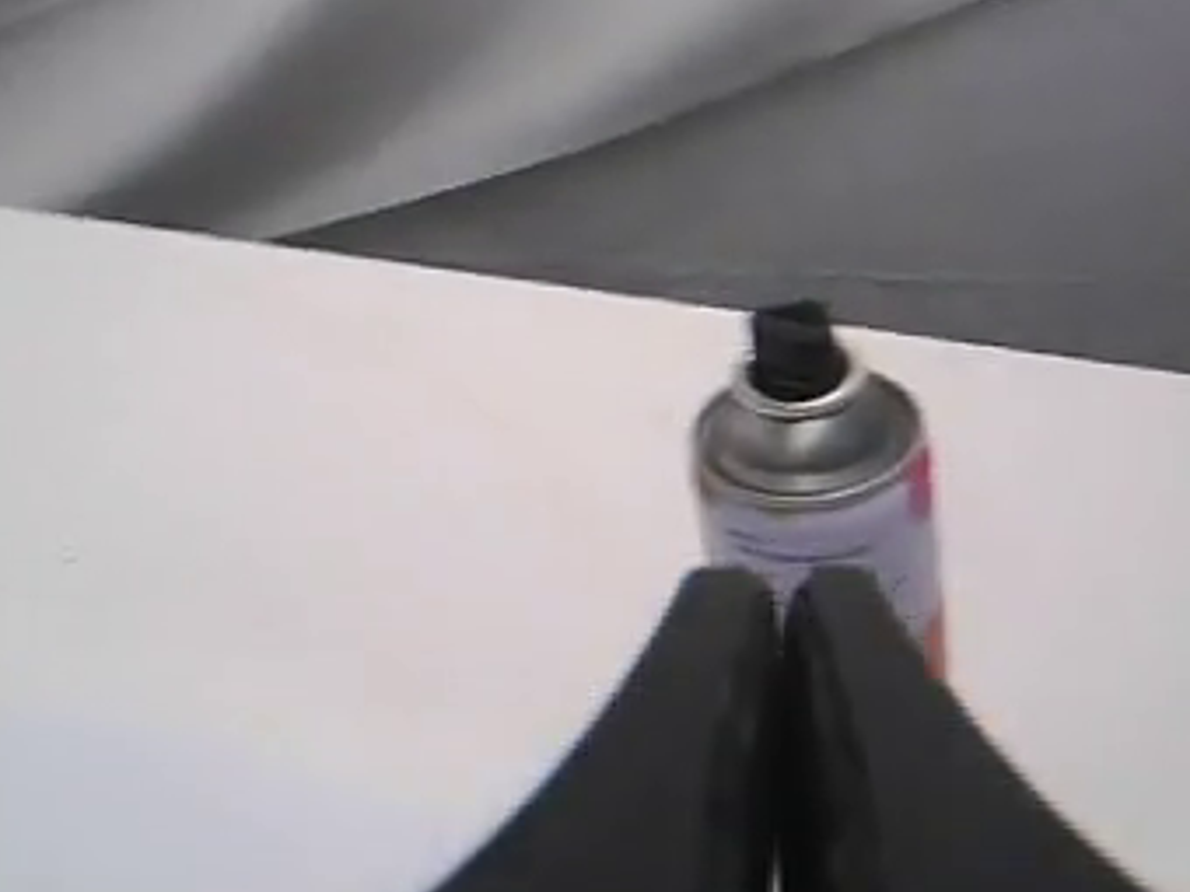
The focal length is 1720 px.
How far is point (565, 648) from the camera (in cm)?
54.5
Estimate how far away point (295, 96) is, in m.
1.01
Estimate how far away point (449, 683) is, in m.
0.54
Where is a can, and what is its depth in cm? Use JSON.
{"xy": [820, 512], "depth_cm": 39.3}
